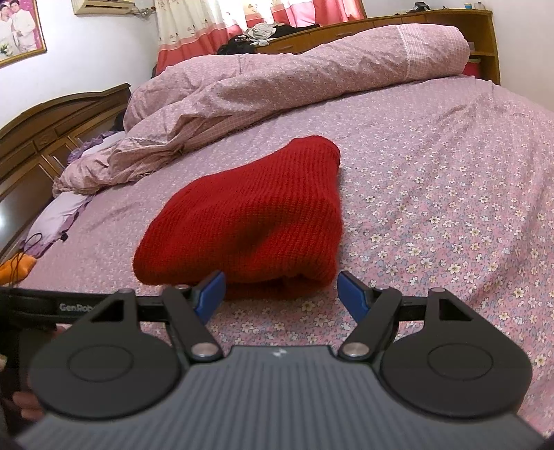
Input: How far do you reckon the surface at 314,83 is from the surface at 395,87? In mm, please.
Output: 253 mm
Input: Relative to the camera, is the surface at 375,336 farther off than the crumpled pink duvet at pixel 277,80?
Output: no
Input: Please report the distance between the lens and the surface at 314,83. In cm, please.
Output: 68.3 cm
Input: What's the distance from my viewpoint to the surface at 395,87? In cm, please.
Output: 65.9 cm
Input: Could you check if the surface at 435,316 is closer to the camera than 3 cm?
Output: no
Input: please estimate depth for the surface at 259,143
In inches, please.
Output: 24.5 in
